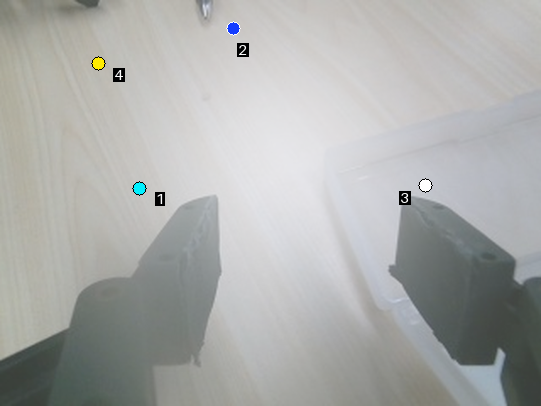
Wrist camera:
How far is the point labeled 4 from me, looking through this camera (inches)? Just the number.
9.2
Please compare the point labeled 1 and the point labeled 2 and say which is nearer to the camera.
point labeled 1
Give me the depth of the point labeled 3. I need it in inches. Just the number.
6.8
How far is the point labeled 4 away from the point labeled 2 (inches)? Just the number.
3.5
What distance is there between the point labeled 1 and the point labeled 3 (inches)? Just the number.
5.5
